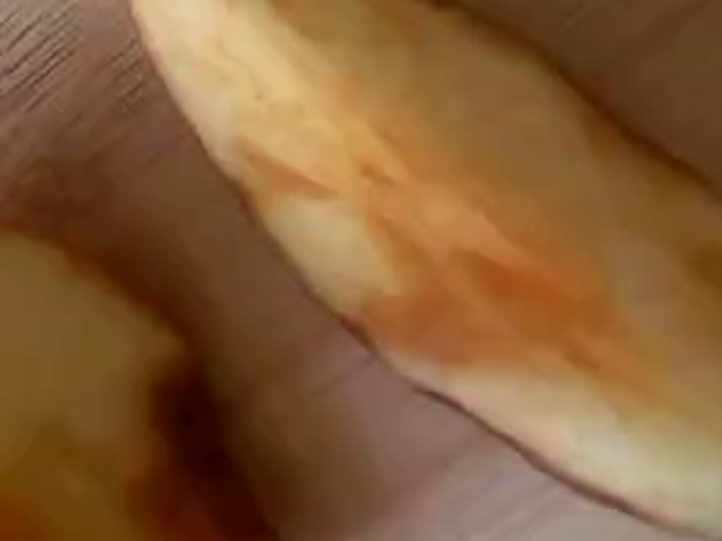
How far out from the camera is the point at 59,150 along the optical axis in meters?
0.121

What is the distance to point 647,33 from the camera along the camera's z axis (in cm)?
12.0

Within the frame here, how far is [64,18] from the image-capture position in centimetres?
11.7

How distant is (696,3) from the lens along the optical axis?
11.9cm
